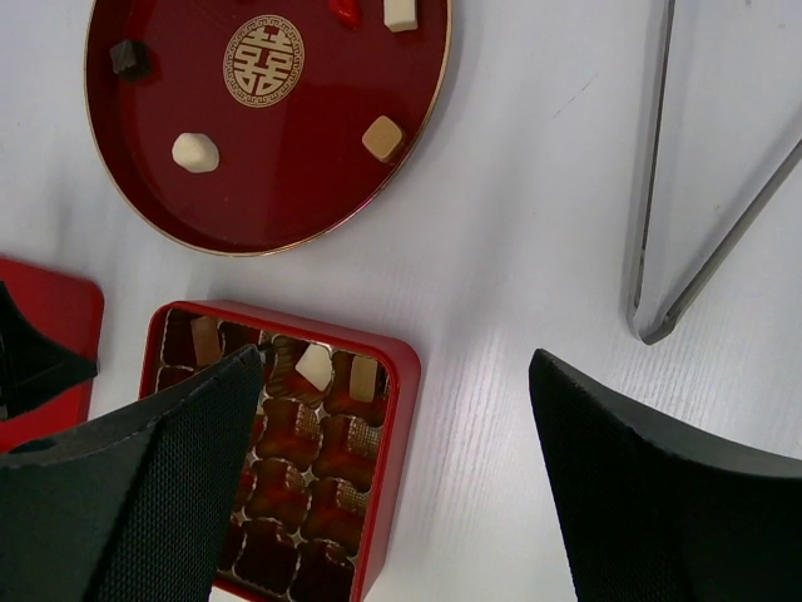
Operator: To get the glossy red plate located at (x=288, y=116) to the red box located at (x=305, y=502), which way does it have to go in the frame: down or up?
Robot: down
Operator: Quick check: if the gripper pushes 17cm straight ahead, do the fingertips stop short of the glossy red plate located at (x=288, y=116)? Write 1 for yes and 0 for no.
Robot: 1
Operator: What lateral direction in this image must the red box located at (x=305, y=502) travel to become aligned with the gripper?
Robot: right
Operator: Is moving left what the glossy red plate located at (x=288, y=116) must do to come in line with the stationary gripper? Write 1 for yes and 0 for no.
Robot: 0
